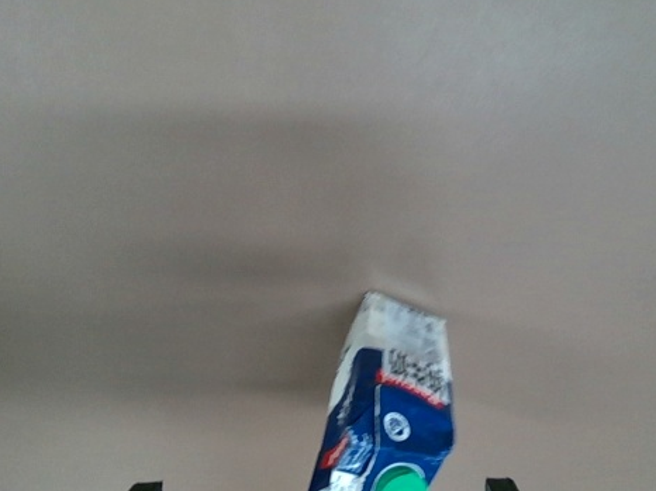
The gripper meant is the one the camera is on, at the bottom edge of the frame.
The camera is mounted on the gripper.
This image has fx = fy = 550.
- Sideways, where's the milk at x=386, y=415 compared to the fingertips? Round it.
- Laterally, the milk at x=386, y=415 lies away from the gripper tips by 1 in to the right.
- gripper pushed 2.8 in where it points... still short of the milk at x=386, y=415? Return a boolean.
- true
